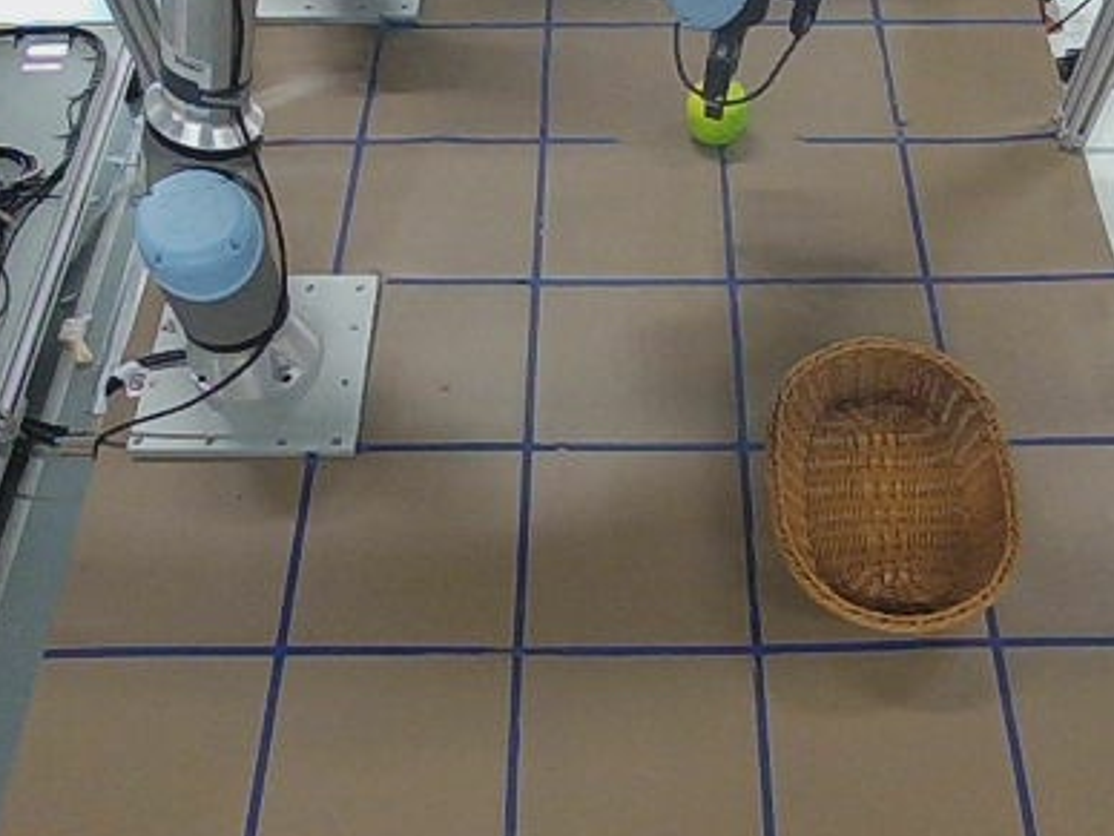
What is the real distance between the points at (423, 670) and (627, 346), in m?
0.451
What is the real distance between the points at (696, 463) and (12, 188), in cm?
189.1
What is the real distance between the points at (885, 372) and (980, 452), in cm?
14.3
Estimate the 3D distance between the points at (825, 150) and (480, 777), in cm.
92.1
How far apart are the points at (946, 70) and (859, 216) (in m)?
0.320
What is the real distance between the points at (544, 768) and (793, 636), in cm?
28.0
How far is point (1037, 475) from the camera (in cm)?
115.4
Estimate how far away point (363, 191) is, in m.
1.375
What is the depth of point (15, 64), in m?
2.466
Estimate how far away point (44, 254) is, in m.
2.186
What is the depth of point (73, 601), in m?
1.088
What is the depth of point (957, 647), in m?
1.058
